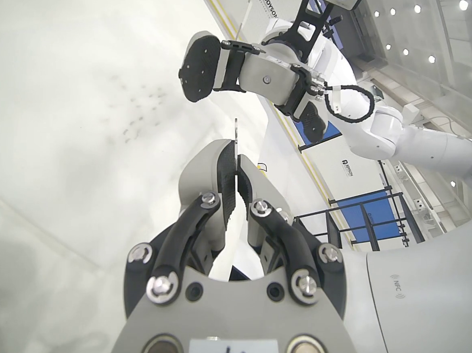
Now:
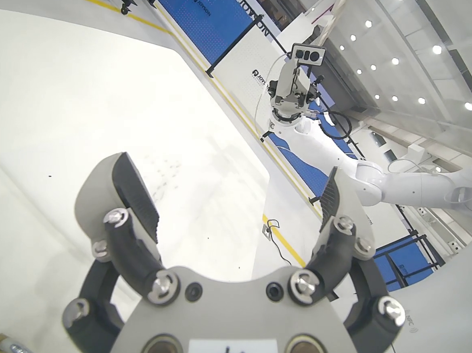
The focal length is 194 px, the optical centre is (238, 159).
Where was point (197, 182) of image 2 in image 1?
[186, 120]
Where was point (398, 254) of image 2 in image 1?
[371, 206]
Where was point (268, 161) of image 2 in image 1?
[263, 104]
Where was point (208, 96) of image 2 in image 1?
[204, 8]
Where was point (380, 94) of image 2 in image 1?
[391, 44]
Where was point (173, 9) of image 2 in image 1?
out of view
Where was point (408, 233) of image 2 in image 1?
[382, 187]
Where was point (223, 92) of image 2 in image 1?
[221, 15]
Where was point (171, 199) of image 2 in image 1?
[150, 139]
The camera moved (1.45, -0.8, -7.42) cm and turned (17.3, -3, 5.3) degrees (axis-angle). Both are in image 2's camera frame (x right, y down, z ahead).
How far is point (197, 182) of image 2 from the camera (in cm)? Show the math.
Same point in image 1: (186, 120)
Lens distortion: small
With the camera's turn undone = (186, 120) rotated by (-17.3, 3, -5.3) degrees = (197, 184)
Shift in y = 184 − 182 = 2 px, too small to triangulate
Estimated depth ≈ 38.0 cm
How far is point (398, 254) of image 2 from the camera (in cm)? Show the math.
Same point in image 1: (371, 206)
Lens distortion: too large to triangulate
Estimated depth ≈ 301.0 cm
